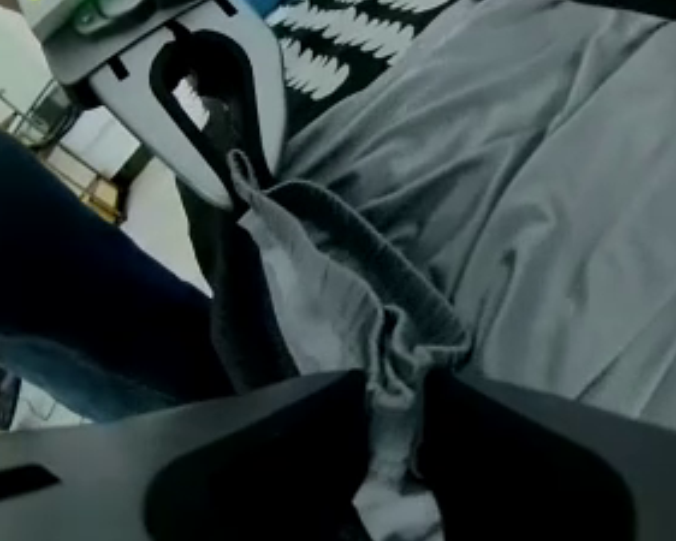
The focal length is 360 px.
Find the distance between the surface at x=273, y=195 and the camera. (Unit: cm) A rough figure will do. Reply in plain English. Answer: The distance between the lens and the surface at x=273, y=195 is 17 cm.
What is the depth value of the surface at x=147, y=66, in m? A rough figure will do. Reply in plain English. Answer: The surface at x=147, y=66 appears at a camera distance of 0.16 m.
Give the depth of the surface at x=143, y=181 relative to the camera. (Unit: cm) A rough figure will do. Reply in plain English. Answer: From the lens, the surface at x=143, y=181 is about 169 cm away.
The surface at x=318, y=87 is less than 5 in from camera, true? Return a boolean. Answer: false
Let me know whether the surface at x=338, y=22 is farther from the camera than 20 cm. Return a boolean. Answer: true
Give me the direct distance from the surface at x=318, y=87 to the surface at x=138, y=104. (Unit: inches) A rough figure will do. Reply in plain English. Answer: Measured point to point, the surface at x=318, y=87 and the surface at x=138, y=104 are 7 in apart.
